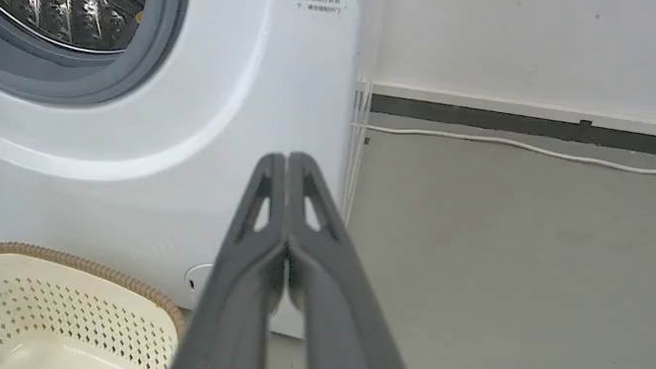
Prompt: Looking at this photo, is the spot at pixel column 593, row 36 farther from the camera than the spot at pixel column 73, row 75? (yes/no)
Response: yes

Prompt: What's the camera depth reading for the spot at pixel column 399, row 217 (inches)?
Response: 32.2 in

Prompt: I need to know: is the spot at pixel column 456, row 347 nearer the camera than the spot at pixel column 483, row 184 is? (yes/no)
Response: yes

